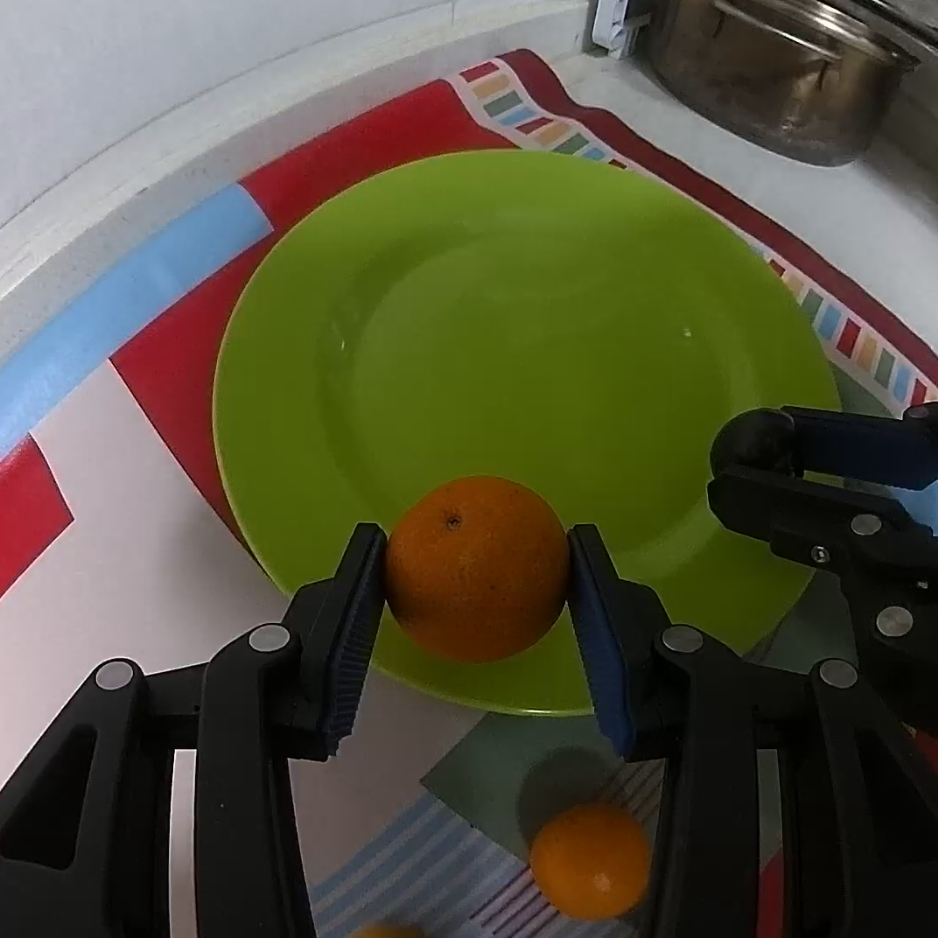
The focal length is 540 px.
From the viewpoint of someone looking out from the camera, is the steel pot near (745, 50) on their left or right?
right
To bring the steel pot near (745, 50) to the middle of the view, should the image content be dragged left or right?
left
